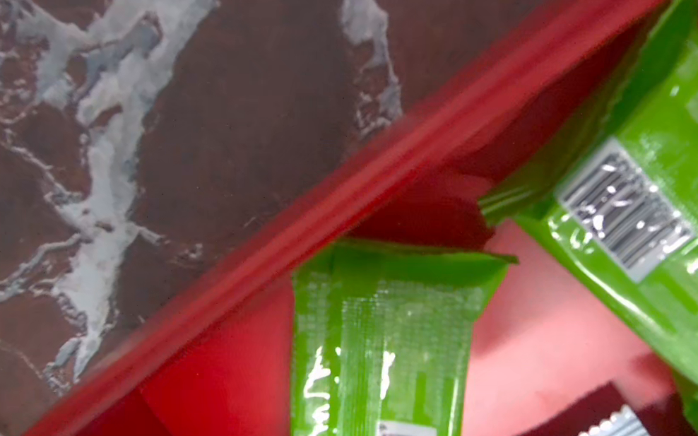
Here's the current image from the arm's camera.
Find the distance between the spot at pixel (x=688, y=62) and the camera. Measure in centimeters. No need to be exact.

8 centimeters

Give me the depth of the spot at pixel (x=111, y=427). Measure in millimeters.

123 millimeters

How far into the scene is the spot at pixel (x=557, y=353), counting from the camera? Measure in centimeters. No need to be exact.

12 centimeters

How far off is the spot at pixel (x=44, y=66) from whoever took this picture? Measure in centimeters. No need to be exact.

12 centimeters

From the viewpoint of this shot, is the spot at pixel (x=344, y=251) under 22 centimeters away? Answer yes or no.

yes

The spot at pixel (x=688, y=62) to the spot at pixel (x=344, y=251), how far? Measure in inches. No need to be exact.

3 inches

